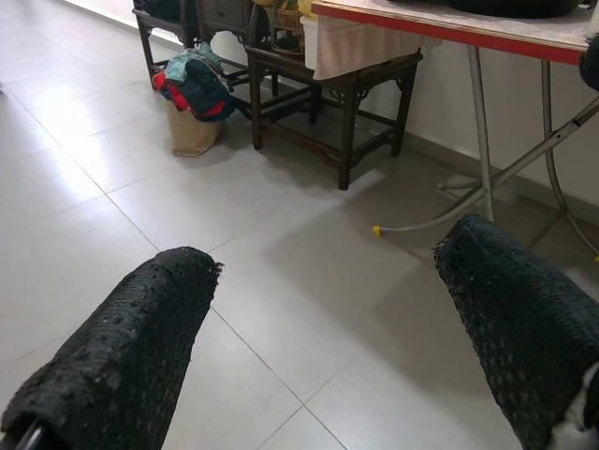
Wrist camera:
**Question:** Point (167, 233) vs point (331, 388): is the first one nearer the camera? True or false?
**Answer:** false

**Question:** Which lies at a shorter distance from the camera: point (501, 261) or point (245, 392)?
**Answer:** point (501, 261)

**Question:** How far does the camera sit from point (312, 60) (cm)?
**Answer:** 114.3 centimeters

